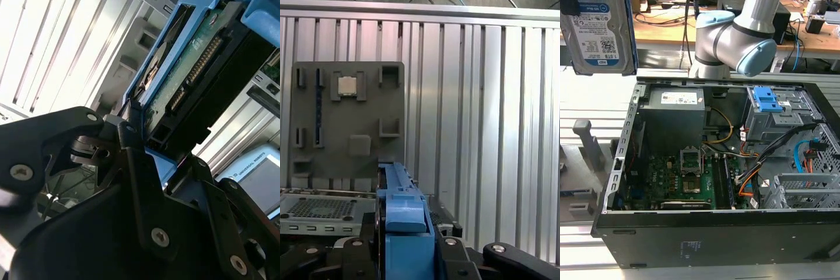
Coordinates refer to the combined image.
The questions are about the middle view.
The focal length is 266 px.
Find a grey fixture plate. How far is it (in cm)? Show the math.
Position in the image: (347, 124)
Opposite edges: (347, 61), (347, 179)
Apparent span = 179 - 61 = 118 px
Real span ≈ 21.8 cm
Depth = focal length × real span / apparent span = 266 × 21.8 / 118 = 49.1 cm
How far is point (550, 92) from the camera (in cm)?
51.1
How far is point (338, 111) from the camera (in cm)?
49.0
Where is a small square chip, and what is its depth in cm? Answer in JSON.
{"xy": [347, 85], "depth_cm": 48.2}
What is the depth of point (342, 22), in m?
0.506
